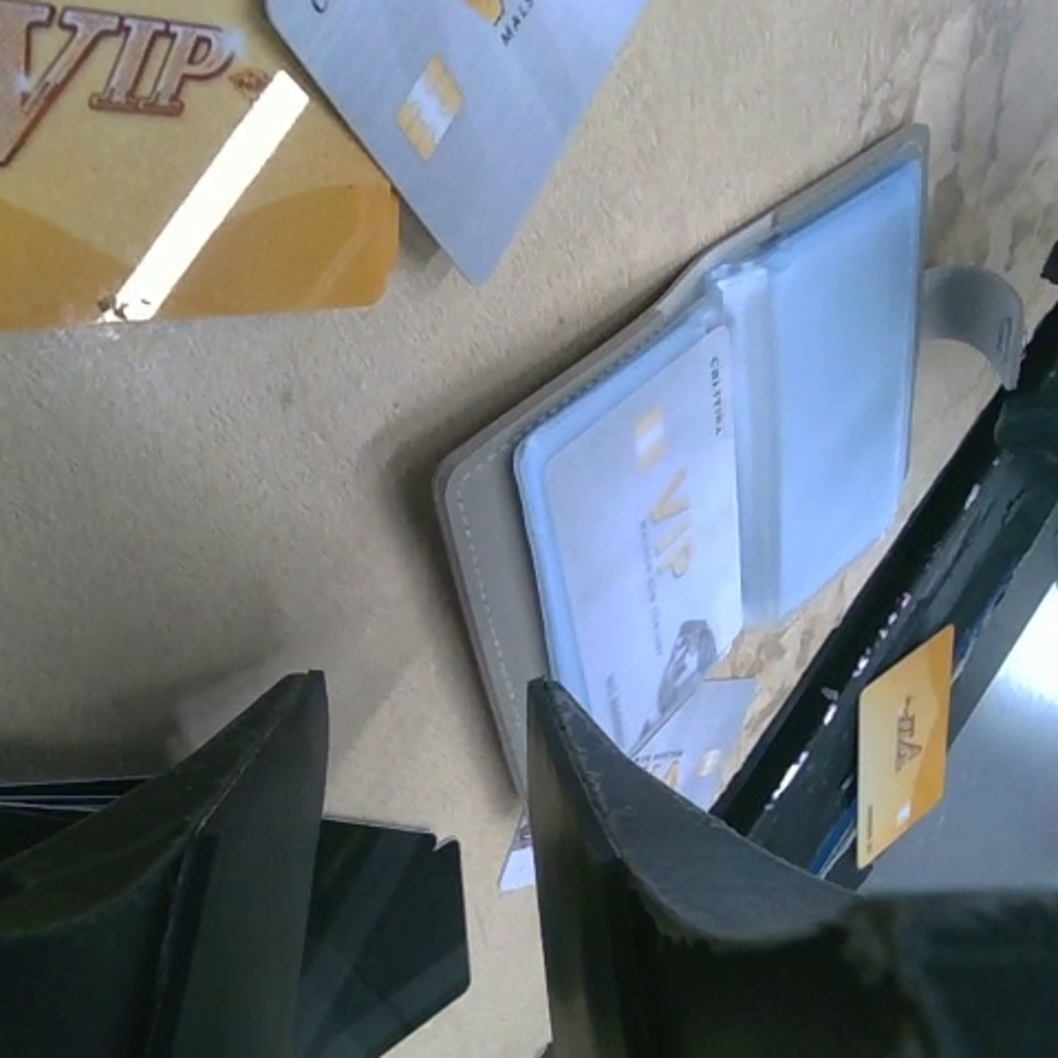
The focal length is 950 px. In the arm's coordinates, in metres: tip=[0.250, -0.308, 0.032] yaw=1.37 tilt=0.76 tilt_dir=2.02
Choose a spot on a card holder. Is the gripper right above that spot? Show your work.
Card holder: at (812, 281)
Going straight down, the gripper lands at: (342, 631)
Gap right in the image ≈ 0.110 m
Gap up in the image ≈ 0.053 m
Image right, in the arm's axes = (cos(yaw), sin(yaw)) = (cos(1.37), sin(1.37)) = (0.199, 0.980)
Image up, in the arm's axes = (-sin(yaw), cos(yaw)) = (-0.980, 0.199)
Move = gap right * image right + gap up * image up = 0.110 * (0.199, 0.980) + 0.053 * (-0.980, 0.199) = (-0.030, 0.118) m
New position = tip + move = (0.250, -0.308) + (-0.030, 0.118) = (0.220, -0.190) m
Distance to move = sqrt((-0.030)^2 + 0.118^2) = 0.122 m
Lined up (within 0.02 m)? 0.122 >= 0.02, so no
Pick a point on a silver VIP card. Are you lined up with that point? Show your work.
Silver VIP card: at (461, 78)
Going straight down, the gripper lands at: (342, 631)
Gap right in the image ≈ 0.014 m
Gap up in the image ≈ 0.088 m
Image right, in the arm's axes = (cos(yaw), sin(yaw)) = (cos(1.37), sin(1.37)) = (0.199, 0.980)
Image up, in the arm's axes = (-sin(yaw), cos(yaw)) = (-0.980, 0.199)
Move = gap right * image right + gap up * image up = 0.014 * (0.199, 0.980) + 0.088 * (-0.980, 0.199) = (-0.083, 0.031) m
New position = tip + move = (0.250, -0.308) + (-0.083, 0.031) = (0.167, -0.277) m
Distance to move = sqrt((-0.083)^2 + 0.031^2) = 0.089 m
Lined up (within 0.02 m)? 0.089 >= 0.02, so no
